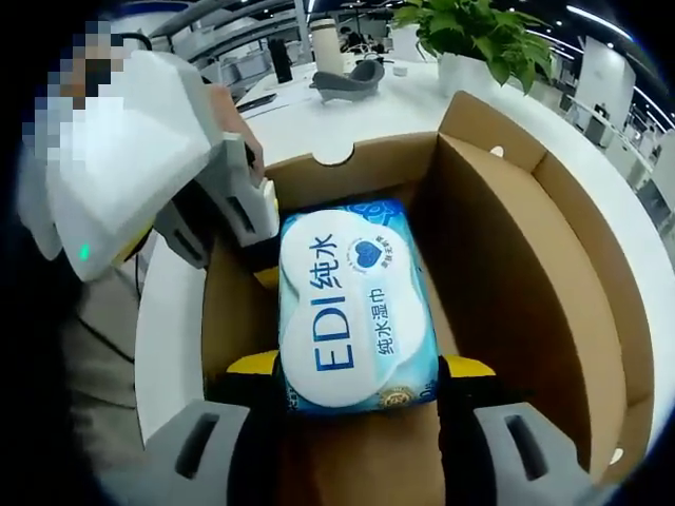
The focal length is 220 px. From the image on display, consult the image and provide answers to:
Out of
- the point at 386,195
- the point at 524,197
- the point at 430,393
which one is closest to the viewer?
the point at 430,393

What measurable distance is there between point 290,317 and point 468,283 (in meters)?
0.11

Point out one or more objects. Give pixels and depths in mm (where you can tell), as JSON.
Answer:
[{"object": "potted plant", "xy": [475, 32]}, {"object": "open cardboard shoe box", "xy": [527, 242], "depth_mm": 81}]

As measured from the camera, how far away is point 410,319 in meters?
0.10

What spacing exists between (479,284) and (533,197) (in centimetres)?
8.8

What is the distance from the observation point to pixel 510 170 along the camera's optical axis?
0.14m

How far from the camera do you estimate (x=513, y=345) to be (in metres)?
0.09

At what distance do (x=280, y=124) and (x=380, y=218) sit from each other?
1.265ft

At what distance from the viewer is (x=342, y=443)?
0.11 metres

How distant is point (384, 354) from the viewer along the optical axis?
0.09 meters

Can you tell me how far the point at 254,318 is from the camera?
127mm

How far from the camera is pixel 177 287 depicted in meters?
0.20

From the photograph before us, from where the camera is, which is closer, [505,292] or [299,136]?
[505,292]

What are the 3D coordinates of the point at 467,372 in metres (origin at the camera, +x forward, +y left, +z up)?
(0.079, -0.049, -0.050)

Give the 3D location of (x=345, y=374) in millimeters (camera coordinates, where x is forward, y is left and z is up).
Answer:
(90, 4, -53)

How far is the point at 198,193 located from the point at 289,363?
10.7cm

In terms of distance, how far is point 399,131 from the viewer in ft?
1.01

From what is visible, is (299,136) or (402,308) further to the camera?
(299,136)
